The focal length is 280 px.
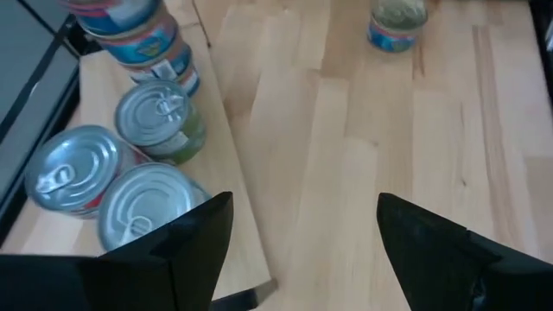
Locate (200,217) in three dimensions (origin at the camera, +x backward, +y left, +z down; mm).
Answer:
(-82, 23, 17)

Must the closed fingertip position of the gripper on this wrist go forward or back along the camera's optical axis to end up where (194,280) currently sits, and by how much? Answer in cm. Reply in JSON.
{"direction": "back", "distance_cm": 3.7}

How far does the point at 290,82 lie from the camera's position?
17.19 inches

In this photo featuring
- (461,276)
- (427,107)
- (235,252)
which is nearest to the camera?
(461,276)

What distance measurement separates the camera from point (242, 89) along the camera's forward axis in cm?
43.8

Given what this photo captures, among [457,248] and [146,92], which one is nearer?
[457,248]

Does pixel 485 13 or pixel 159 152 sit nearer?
pixel 159 152

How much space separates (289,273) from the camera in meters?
0.328

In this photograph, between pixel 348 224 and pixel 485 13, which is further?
pixel 485 13

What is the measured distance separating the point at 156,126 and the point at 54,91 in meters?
0.278

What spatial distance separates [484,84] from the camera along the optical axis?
1.352 ft

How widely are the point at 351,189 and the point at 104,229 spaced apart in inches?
10.73

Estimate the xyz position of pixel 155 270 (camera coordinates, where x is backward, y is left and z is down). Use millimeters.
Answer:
(-54, 24, 22)

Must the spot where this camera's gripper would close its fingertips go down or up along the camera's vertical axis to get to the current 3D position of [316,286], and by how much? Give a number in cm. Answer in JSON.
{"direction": "down", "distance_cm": 12.8}

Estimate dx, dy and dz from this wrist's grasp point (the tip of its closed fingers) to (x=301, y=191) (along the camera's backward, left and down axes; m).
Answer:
(-0.257, -0.019, 0.024)

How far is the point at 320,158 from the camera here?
383 mm

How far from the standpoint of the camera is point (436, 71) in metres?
0.427

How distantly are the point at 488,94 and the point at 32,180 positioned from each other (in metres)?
0.563

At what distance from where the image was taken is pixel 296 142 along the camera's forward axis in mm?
395

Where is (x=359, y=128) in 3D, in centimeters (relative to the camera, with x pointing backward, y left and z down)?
(-39.7, -11.5, -4.3)

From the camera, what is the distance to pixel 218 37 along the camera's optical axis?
0.485 meters

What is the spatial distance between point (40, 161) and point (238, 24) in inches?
14.55

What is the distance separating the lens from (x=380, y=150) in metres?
0.381

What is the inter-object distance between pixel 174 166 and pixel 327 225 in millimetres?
203

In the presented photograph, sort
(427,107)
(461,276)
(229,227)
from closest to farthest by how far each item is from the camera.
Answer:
1. (461,276)
2. (229,227)
3. (427,107)

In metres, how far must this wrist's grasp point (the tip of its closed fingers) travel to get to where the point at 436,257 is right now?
0.049

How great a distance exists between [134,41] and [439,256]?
1.031 ft
